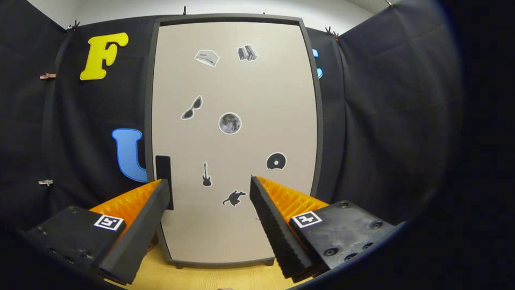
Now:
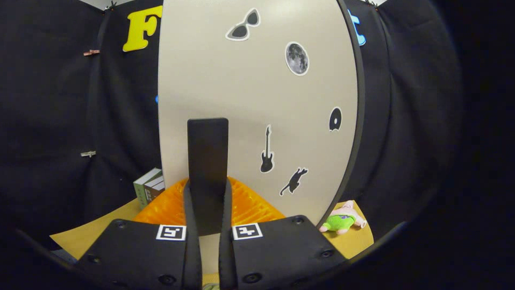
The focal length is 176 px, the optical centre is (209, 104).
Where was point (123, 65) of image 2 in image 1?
[79, 94]
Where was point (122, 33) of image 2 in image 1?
[81, 58]
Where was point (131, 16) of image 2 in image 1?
[92, 41]
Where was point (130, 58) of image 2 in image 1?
[87, 87]
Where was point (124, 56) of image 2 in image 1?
[81, 84]
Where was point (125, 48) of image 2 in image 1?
[82, 76]
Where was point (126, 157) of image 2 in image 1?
[84, 189]
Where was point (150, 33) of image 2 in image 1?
[109, 62]
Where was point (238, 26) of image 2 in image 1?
[198, 100]
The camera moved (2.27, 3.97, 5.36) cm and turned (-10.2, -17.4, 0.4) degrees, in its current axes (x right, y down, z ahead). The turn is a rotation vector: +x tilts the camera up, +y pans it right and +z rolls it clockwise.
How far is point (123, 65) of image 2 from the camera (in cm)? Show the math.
Same point in image 1: (79, 94)
Lens distortion: too large to triangulate
Estimated depth ≈ 89.6 cm
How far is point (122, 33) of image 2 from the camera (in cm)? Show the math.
Same point in image 1: (81, 58)
Lens distortion: too large to triangulate
Estimated depth ≈ 89.0 cm
